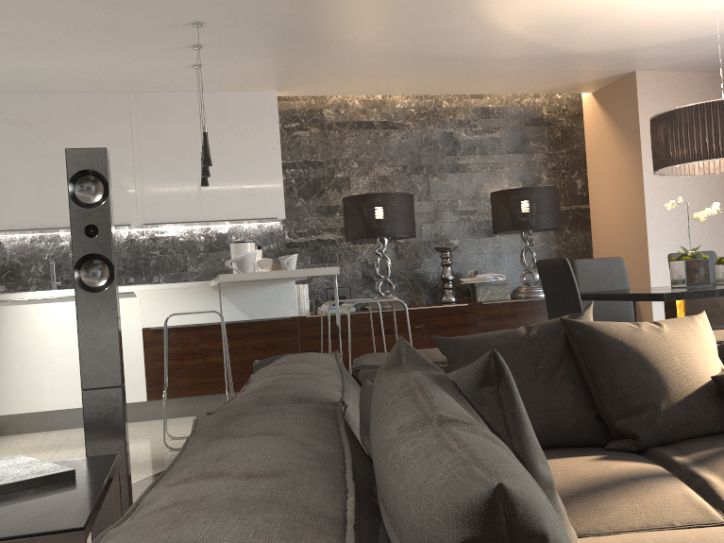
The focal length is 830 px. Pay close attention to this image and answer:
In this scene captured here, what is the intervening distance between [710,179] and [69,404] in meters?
5.40

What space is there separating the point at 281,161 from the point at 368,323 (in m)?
1.65

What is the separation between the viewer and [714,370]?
7.27 feet

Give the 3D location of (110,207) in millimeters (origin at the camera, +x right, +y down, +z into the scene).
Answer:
(-610, -156, 2062)

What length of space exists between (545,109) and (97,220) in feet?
20.3

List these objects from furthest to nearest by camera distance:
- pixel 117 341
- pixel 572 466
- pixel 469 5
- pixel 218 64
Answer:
pixel 218 64
pixel 469 5
pixel 117 341
pixel 572 466

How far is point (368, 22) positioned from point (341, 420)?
414 cm

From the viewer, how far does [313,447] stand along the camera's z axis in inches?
44.5

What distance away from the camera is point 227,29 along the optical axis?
5126 mm

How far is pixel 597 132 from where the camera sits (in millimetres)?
7432

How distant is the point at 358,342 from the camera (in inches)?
255

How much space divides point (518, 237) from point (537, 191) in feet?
2.34

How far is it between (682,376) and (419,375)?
1.35m

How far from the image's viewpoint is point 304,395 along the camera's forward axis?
1640 mm

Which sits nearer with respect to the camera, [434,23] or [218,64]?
[434,23]

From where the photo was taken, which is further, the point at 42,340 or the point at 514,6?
the point at 42,340

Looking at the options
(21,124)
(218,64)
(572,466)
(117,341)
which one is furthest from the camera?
(21,124)

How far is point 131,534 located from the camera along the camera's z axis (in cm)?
77

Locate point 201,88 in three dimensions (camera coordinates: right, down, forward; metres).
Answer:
(-1.24, -1.42, 6.53)

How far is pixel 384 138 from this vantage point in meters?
7.30

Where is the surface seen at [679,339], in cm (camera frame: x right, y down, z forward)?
(87, 19, 224)

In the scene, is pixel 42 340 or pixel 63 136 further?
pixel 63 136

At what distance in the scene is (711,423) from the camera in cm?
210
